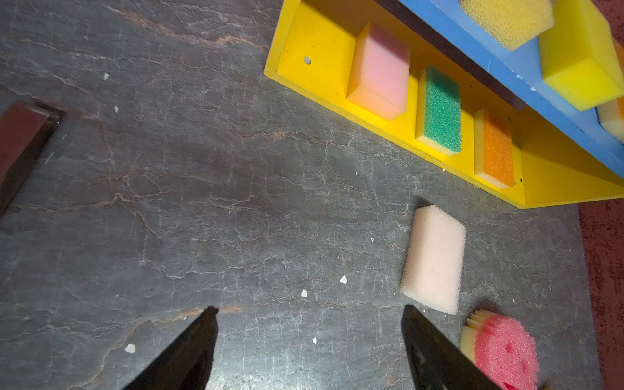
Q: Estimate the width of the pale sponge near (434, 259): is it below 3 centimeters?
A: no
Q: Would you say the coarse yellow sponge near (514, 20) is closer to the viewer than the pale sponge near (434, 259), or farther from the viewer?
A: closer
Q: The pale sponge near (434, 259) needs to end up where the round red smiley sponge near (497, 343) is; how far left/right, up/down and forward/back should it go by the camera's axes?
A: 8.0 centimeters to the right / 9.8 centimeters down / 0.2 centimeters forward
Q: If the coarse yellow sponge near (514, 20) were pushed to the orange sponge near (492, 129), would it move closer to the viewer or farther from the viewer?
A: farther
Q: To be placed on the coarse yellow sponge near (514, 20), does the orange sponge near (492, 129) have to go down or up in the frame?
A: up
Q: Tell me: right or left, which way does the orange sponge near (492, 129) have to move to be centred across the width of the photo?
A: left
